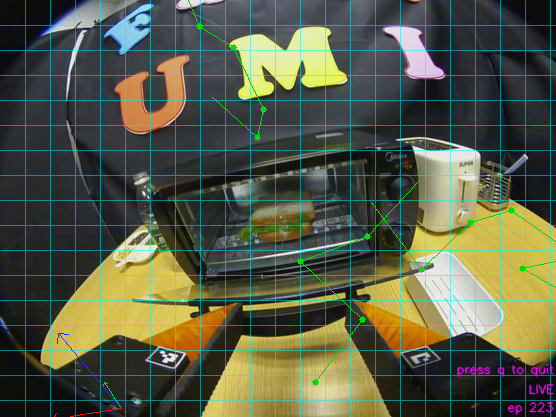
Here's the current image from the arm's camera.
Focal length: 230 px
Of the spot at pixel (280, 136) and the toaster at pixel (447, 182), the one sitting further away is the spot at pixel (280, 136).
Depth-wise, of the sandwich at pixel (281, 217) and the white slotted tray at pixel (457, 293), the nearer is the white slotted tray.
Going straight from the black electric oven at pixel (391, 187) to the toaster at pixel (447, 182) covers 134 millimeters.
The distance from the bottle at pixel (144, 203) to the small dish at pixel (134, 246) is 255 millimeters.
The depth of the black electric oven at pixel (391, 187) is 231 millimeters.
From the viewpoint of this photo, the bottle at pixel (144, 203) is 345 millimeters away.
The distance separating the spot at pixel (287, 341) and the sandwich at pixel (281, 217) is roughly 196 millimeters.
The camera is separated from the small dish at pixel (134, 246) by 505 millimeters.
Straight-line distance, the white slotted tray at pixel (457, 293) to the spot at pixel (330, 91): 685 millimeters.
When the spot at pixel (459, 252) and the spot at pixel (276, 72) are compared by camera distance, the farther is the spot at pixel (276, 72).
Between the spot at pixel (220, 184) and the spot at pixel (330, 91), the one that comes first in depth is the spot at pixel (220, 184).
